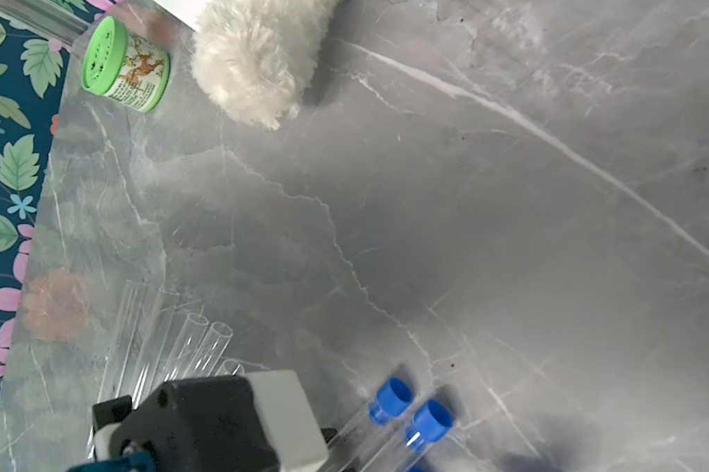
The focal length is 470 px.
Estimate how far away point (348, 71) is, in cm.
30.2
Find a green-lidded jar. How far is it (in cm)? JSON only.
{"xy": [128, 63], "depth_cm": 43.2}
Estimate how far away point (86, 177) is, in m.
0.557
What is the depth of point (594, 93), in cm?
20.3
